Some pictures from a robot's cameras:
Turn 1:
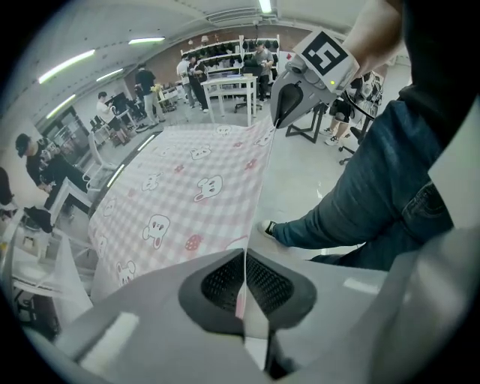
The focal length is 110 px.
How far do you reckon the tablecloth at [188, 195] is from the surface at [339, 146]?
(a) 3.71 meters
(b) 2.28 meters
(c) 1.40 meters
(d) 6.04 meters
b
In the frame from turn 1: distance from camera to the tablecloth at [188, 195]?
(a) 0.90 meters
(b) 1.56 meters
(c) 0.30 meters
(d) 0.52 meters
c
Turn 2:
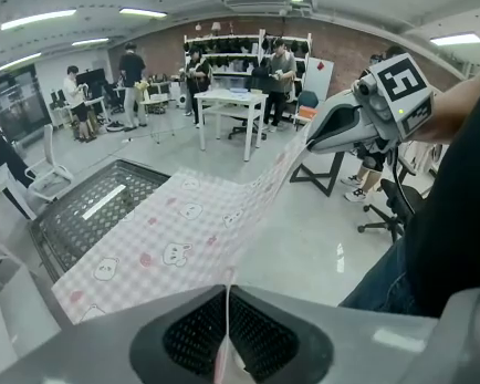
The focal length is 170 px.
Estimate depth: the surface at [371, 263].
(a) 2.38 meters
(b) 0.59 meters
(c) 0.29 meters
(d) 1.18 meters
d
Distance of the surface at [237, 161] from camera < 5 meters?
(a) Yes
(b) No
a
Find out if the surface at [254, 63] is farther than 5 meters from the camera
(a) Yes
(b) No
b
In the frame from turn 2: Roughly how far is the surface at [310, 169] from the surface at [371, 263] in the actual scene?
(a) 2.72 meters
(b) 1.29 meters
b
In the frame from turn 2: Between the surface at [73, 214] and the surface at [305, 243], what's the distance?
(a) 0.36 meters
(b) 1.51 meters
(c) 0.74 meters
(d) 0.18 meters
b
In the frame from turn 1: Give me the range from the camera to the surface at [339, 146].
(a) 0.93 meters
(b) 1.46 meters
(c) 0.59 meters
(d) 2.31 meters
b
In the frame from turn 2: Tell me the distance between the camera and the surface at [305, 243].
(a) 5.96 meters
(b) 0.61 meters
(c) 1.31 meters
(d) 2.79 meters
c
